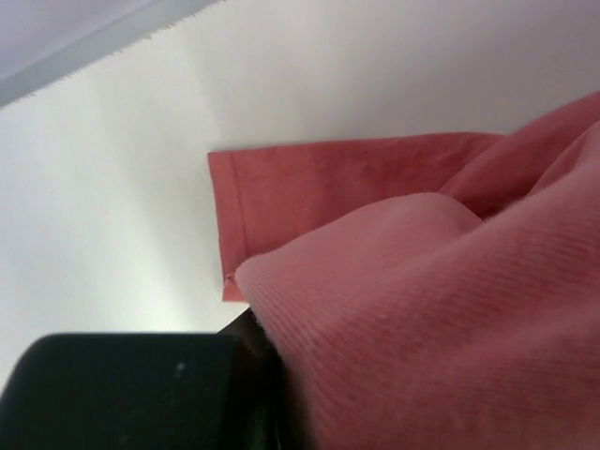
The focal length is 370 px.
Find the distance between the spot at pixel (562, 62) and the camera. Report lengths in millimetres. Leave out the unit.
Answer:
253
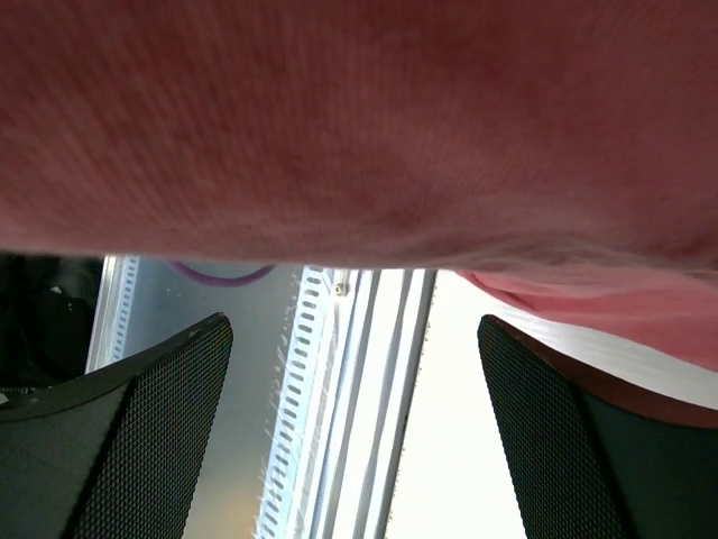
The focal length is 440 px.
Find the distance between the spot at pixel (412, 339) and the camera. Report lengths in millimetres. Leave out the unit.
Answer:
322
